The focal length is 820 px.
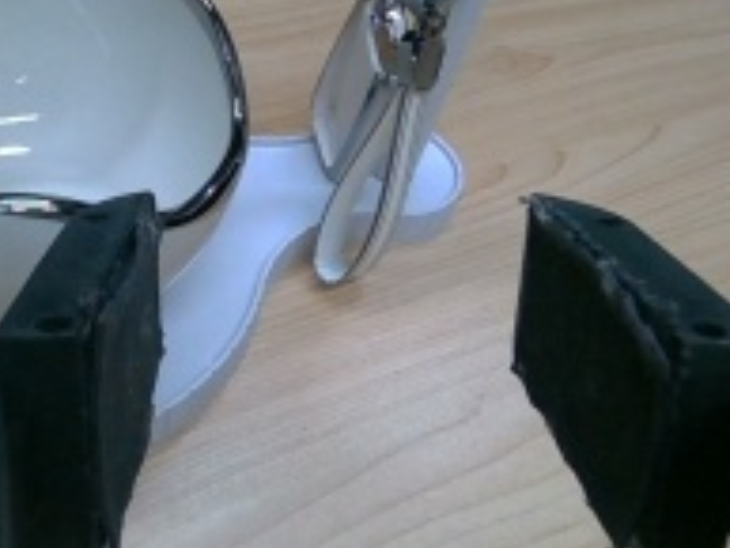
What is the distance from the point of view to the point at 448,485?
0.843ft

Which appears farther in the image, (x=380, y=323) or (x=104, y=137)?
(x=380, y=323)

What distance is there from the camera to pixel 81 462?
74 millimetres

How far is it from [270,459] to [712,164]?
0.871 ft

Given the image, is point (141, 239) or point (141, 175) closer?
point (141, 239)

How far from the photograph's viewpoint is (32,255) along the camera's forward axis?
0.573ft

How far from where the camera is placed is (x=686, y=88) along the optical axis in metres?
0.442

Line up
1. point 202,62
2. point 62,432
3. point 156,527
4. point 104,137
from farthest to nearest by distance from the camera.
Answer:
point 104,137
point 202,62
point 156,527
point 62,432

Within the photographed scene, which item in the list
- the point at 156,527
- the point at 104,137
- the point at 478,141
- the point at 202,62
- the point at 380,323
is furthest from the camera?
the point at 478,141

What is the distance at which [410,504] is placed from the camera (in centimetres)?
25.0

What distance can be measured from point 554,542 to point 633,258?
0.610 ft

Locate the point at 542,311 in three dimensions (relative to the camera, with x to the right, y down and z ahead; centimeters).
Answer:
(2.0, 0.4, 10.0)

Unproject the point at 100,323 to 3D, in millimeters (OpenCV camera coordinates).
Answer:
(-24, 5, 74)

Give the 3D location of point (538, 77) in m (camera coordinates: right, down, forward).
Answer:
(0.086, -0.099, 0.419)

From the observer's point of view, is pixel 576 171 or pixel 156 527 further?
pixel 576 171

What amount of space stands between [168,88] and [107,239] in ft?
0.623

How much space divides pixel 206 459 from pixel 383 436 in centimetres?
5.6

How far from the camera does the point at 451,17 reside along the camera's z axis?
0.849ft

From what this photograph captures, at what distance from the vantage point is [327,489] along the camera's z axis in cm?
24.6

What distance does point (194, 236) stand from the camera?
212 mm

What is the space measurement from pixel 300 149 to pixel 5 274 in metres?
0.163

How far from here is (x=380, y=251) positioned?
28.7 centimetres

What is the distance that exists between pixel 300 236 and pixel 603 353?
212 millimetres
